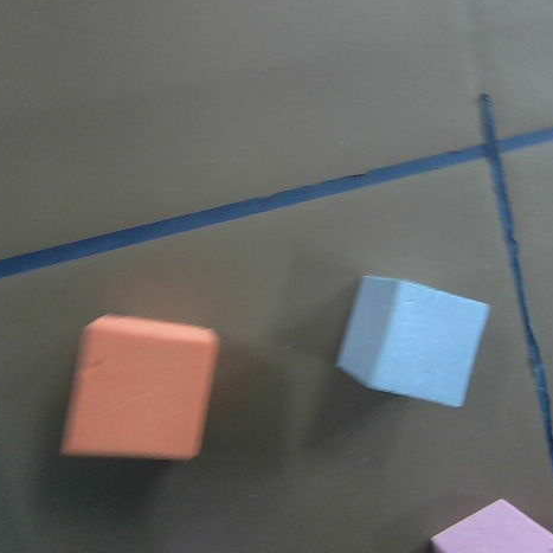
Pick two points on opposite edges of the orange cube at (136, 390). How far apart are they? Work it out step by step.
True size ≈ 6.5 cm
Endpoints: (75, 380), (207, 403)
Apparent size = √((207 − 75)² + (403 − 380)²) = 134 px
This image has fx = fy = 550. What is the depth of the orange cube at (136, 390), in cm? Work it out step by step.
Distance from the camera = focal length × true size ÷ apparent size = 550 × 6.5 ÷ 134 = 26.7 cm
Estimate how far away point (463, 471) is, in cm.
38.7
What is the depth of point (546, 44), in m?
0.397
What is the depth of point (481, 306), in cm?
32.2
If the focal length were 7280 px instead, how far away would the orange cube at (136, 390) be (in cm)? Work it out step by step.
Distance from the camera = focal length × true size ÷ apparent size = 7280 × 6.5 ÷ 134 = 353.1 cm
